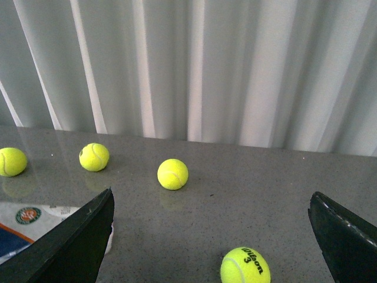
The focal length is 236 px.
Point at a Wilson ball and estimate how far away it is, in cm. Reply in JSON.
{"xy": [245, 267], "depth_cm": 30.1}
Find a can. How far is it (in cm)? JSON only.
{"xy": [27, 219], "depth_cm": 44.7}
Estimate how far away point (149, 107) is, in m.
0.690
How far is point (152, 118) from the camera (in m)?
0.707
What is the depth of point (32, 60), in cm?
67.2
